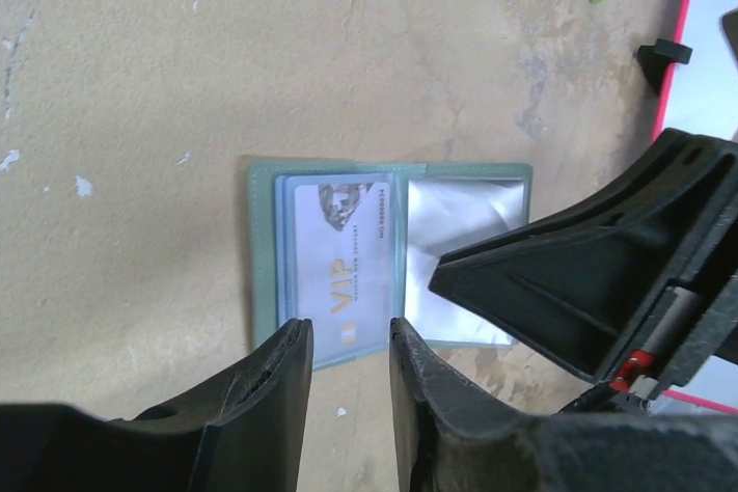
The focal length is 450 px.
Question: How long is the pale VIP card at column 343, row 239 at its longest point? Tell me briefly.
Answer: 8.8 cm or so.

